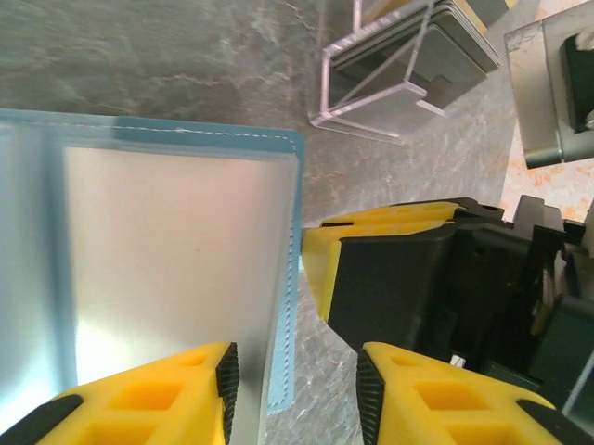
In this picture, how far from the camera is the card holder at (167, 260)?
A. 272 mm
B. 175 mm
C. 112 mm
C. 112 mm

What's the depth to point (84, 21)?
A. 98 mm
B. 47 mm
A. 98 mm

What's the length of the vector from point (47, 205) to the card holder at (167, 260)?
A. 17 mm
B. 8 mm
C. 35 mm
D. 74 mm
C. 35 mm

the depth at point (434, 313)?
A. 121 mm
B. 214 mm
A. 121 mm

